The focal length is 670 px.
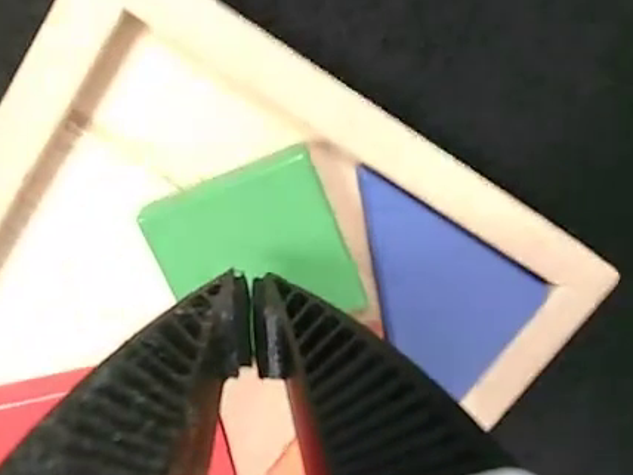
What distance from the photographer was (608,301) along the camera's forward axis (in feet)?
0.501

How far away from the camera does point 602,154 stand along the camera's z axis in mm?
141

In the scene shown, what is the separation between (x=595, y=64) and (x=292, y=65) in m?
0.061

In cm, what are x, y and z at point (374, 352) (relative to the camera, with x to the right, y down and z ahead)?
(0.9, 1.8, 10.8)

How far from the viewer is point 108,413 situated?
93mm

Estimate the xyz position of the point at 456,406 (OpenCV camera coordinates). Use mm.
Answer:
(20, 24, 97)

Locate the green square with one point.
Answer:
[256,228]

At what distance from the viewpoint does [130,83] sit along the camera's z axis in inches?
5.07

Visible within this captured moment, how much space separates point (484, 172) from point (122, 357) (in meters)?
0.082

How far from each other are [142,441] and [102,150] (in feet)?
0.215

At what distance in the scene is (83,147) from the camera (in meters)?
0.133

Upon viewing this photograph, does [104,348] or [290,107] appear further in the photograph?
[104,348]

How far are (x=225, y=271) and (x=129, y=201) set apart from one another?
2.5 cm

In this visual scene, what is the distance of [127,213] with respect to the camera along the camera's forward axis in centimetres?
13.8

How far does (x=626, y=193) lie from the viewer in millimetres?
144

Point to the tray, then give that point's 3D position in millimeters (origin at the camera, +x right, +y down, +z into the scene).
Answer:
[3,166], at (-61, -14, 129)

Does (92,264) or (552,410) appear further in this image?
(552,410)

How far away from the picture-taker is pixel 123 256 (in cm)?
14.1
